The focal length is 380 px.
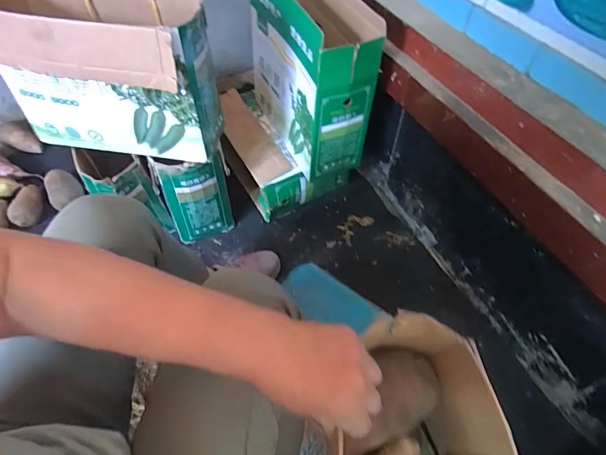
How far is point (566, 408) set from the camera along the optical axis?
692 mm

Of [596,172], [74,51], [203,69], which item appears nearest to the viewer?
[596,172]

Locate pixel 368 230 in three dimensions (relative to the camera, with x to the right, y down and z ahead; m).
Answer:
(0.166, 0.007, 0.967)

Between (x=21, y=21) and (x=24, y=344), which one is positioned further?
(x=21, y=21)

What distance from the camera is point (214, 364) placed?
0.296 meters

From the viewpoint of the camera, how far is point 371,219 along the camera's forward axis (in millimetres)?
979

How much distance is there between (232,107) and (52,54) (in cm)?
48.1

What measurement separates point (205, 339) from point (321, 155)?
60.2cm

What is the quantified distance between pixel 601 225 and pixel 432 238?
0.419m

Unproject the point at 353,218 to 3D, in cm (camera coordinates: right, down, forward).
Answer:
(13.1, -2.6, 98.8)

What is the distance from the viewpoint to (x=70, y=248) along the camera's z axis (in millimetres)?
291

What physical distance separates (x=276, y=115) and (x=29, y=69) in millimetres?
520

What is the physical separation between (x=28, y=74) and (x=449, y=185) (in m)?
0.788

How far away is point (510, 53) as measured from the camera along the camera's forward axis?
597 millimetres

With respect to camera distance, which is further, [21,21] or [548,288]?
[548,288]

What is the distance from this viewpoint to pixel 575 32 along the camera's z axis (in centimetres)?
49.6

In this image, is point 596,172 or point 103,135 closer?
point 596,172

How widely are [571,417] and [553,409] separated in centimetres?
4.0

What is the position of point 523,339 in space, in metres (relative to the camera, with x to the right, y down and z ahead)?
(0.421, 0.213, 0.733)

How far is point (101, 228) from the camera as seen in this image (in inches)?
16.84

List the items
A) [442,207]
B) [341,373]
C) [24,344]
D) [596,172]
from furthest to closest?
[442,207] → [596,172] → [24,344] → [341,373]

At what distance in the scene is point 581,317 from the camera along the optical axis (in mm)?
608

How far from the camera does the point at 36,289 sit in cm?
26.2
